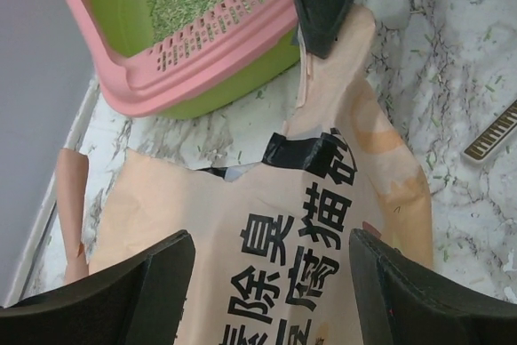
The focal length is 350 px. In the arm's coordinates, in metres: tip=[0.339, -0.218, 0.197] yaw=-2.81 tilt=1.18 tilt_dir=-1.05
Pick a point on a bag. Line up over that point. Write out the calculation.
Bag: pixel (269, 332)
Where the gripper would land: (282, 241)
Gap right in the picture ≈ -0.008 m
Gap up in the picture ≈ -0.039 m
Picture right, in the arm's axes = (cos(yaw), sin(yaw)) = (cos(-2.81), sin(-2.81)) = (-0.946, -0.326)
Picture up, in the arm's axes = (-sin(yaw), cos(yaw)) = (0.326, -0.946)
Move = gap right · picture right + gap up · picture up = -0.008 · (-0.946, -0.326) + (-0.039) · (0.326, -0.946) = (-0.005, 0.040) m
Target = tip + move = (0.339, -0.218) + (-0.005, 0.040) = (0.334, -0.178) m
Length of the move = √((-0.005)² + 0.040²) = 0.040 m
Lined up before the move (within 0.02 m)? 0.040 ≥ 0.02, so no
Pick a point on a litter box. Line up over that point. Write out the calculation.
Litter box: pixel (227, 52)
Where the gripper would land: (282, 241)
Gap right in the picture ≈ -0.082 m
Gap up in the picture ≈ 0.173 m
Picture right, in the arm's axes = (cos(yaw), sin(yaw)) = (cos(-2.81), sin(-2.81)) = (-0.946, -0.326)
Picture up, in the arm's axes = (-sin(yaw), cos(yaw)) = (0.326, -0.946)
Move = gap right · picture right + gap up · picture up = -0.082 · (-0.946, -0.326) + 0.173 · (0.326, -0.946) = (0.134, -0.137) m
Target = tip + move = (0.339, -0.218) + (0.134, -0.137) = (0.473, -0.355) m
Length of the move = √(0.134² + (-0.137)²) = 0.192 m
Lined up before the move (within 0.02 m)? 0.192 ≥ 0.02, so no
